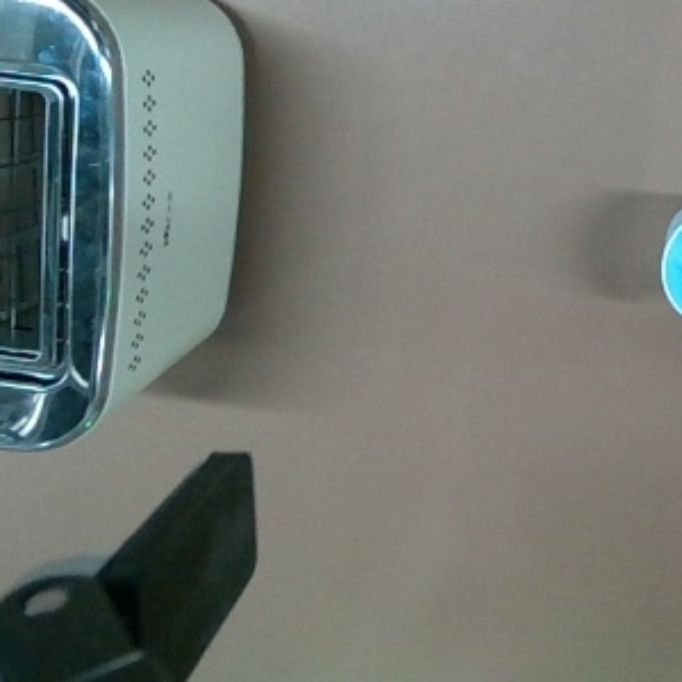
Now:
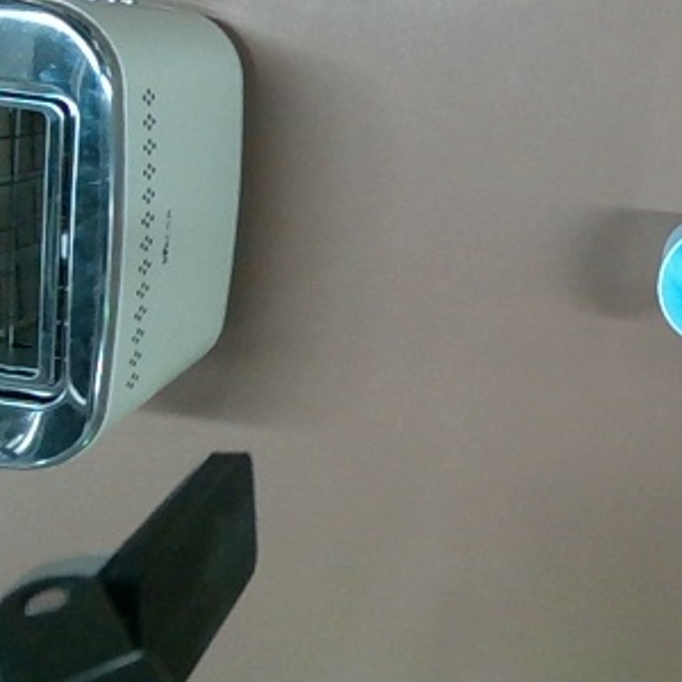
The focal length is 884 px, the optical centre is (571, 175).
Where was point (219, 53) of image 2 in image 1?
[220, 34]
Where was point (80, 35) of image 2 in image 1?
[79, 15]
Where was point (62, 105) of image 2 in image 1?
[61, 87]
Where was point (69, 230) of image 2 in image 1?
[69, 212]
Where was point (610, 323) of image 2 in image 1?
[613, 306]
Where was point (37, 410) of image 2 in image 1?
[40, 392]
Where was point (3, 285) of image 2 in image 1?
[4, 267]
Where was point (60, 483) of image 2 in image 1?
[63, 465]
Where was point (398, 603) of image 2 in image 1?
[402, 584]
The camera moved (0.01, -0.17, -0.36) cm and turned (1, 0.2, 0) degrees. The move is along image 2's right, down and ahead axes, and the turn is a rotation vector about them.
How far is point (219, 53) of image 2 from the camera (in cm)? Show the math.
Same point in image 1: (220, 34)
Lens distortion: small
Corrected for the turn = (220, 34) rotated by (-1, -0.2, 0) degrees = (217, 50)
Parallax in y = 50 − 53 = -3 px, too small to triangulate
Estimated depth ≈ 56.5 cm
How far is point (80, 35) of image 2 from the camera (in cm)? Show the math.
Same point in image 1: (79, 15)
Lens distortion: small
Corrected for the turn = (79, 15) rotated by (-1, -0.2, 0) degrees = (76, 31)
Parallax in x = 76 − 80 = -4 px, too small to triangulate
Estimated depth ≈ 43.3 cm
